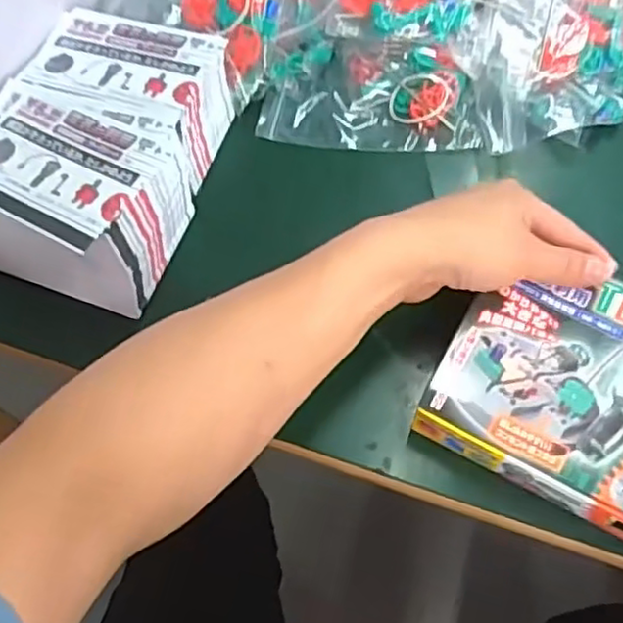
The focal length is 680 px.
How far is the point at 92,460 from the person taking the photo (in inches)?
10.97

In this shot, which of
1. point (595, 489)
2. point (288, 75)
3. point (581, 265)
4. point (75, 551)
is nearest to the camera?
point (75, 551)

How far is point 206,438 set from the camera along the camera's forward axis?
0.318m

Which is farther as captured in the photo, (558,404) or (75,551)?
(558,404)

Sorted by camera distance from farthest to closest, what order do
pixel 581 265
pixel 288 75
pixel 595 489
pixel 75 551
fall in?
1. pixel 288 75
2. pixel 581 265
3. pixel 595 489
4. pixel 75 551

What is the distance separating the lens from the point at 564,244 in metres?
0.413

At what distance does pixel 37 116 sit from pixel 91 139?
47 millimetres

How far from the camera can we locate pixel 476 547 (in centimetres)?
110.6

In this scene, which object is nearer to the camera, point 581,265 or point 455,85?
point 581,265

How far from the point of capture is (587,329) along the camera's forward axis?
0.405 m

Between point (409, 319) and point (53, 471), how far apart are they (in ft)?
0.857

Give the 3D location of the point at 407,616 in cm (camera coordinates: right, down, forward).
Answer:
(16.6, 52.6, 112.1)

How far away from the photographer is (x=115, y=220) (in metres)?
0.403

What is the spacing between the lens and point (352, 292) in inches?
14.39

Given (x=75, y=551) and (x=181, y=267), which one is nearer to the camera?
(x=75, y=551)

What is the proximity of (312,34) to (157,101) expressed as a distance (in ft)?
0.488

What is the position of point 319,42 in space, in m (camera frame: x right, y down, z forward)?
(0.007, -0.205, 0.546)

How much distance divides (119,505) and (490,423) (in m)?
0.206

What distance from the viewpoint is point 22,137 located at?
0.451 m

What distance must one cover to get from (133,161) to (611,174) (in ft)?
1.104

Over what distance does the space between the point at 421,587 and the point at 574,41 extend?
0.913 meters

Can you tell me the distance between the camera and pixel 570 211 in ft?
1.600

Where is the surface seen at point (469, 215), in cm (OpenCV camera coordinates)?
(9.2, -5.5, 39.9)
